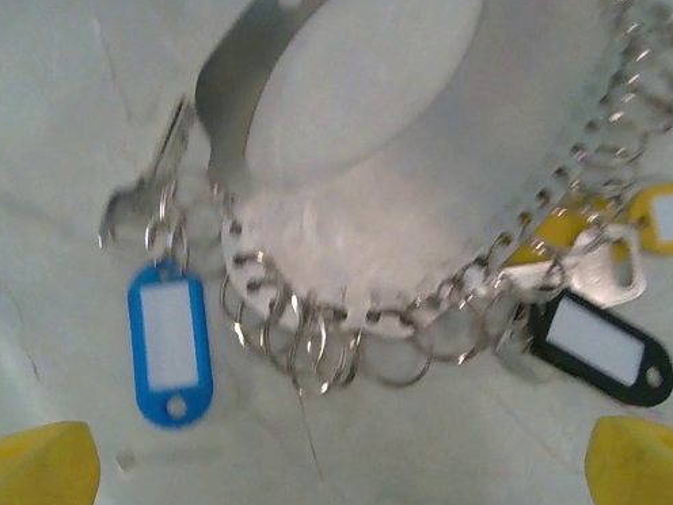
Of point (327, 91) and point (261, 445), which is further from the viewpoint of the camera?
point (327, 91)

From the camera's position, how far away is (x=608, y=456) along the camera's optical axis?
0.087m

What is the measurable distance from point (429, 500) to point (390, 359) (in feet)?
0.135

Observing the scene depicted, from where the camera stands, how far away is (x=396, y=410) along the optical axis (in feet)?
0.515

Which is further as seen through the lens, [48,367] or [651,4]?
[651,4]

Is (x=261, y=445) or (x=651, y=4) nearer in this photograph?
(x=261, y=445)

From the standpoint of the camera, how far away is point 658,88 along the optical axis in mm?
178

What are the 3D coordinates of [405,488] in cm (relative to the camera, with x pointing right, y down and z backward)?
(2.0, 6.7, -15.3)

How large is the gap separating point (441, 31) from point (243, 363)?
0.127m

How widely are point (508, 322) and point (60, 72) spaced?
16.4 cm

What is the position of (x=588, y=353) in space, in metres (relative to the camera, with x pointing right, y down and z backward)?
(0.074, 0.030, -0.157)

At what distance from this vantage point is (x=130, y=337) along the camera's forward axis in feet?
0.516

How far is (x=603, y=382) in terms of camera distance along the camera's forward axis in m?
0.156

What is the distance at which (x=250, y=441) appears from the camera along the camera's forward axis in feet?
0.505

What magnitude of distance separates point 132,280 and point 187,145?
4.6cm

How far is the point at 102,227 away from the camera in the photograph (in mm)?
164

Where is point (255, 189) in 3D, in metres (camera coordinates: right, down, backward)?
(-0.025, -0.020, -0.167)

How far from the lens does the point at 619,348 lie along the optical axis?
16.0 centimetres

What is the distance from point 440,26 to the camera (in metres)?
0.180

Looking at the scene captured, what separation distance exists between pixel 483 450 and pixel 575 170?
92mm

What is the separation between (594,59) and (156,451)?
0.187m
